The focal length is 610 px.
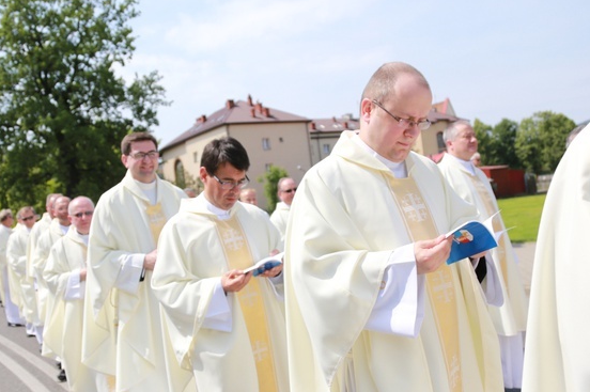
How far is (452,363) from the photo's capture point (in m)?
2.84

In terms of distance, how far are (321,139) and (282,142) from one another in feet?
25.1

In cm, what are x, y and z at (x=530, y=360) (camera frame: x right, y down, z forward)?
(63, 45, 168)

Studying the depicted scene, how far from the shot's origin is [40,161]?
31182 mm

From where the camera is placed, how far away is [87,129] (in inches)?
1217

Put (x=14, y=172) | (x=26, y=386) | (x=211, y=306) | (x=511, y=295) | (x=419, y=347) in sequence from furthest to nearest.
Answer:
1. (x=14, y=172)
2. (x=26, y=386)
3. (x=511, y=295)
4. (x=211, y=306)
5. (x=419, y=347)

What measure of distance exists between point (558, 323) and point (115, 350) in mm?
4789

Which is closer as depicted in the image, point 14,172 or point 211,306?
point 211,306

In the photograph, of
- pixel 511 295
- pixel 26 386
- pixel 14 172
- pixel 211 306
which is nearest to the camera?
pixel 211 306

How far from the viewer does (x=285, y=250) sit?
2977 mm

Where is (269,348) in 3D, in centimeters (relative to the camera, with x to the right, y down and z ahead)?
(-16, 99, 392)

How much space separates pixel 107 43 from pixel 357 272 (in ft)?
112

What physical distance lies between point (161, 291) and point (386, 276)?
5.92ft

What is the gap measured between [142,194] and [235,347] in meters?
2.09

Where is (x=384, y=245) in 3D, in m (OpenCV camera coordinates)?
(0.40, 0.22, 2.76)

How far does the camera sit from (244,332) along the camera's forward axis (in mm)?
3788

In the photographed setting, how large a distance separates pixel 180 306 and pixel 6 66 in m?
32.1

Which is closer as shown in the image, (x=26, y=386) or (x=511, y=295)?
(x=511, y=295)

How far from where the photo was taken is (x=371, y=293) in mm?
2533

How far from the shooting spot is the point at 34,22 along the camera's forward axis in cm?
3219

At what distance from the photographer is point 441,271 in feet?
9.67

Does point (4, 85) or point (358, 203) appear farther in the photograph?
point (4, 85)

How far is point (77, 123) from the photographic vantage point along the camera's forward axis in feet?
104
